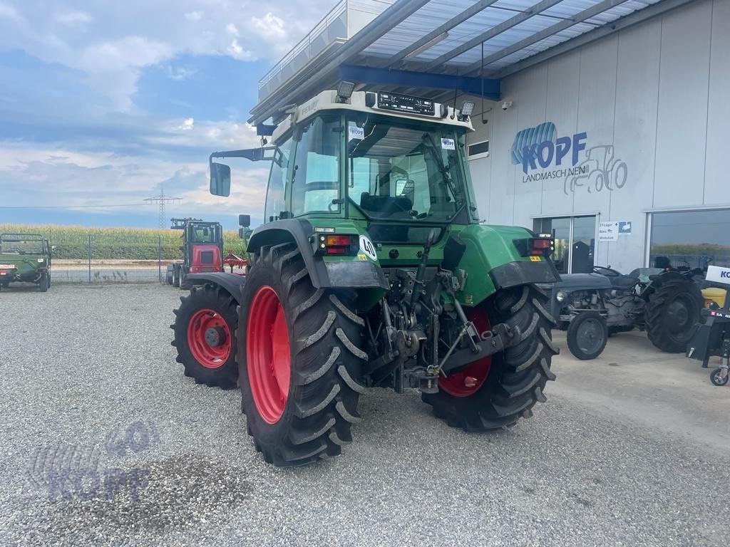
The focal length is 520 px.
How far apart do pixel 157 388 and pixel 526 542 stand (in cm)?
413

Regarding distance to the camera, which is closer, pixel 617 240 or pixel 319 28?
pixel 617 240

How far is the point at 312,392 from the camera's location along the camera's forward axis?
3225mm

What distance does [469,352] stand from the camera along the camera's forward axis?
367 cm

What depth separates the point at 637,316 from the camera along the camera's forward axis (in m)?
8.23

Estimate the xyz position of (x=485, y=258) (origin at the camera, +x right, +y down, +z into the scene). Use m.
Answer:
(0.89, -0.11, 3.83)

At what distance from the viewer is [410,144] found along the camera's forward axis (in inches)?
169

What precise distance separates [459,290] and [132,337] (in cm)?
665

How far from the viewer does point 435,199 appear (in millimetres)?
4320

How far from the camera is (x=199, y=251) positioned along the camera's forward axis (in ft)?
57.7

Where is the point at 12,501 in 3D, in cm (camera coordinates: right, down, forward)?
(-210, 136, 312)

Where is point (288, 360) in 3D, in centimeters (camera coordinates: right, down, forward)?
(-60, 67, 406)

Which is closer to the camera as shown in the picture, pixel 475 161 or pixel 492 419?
pixel 492 419

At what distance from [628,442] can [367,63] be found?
9.38 meters

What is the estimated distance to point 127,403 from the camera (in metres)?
5.02

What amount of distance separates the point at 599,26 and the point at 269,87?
10068 millimetres

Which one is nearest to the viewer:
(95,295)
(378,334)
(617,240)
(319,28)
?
(378,334)

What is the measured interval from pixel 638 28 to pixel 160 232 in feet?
121

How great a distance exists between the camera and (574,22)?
9031 millimetres

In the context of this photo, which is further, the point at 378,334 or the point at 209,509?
the point at 378,334

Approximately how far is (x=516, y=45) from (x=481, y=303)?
8075 millimetres

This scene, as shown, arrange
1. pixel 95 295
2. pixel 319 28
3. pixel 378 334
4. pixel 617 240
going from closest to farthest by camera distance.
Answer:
pixel 378 334 → pixel 617 240 → pixel 319 28 → pixel 95 295

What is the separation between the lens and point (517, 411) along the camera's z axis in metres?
3.92
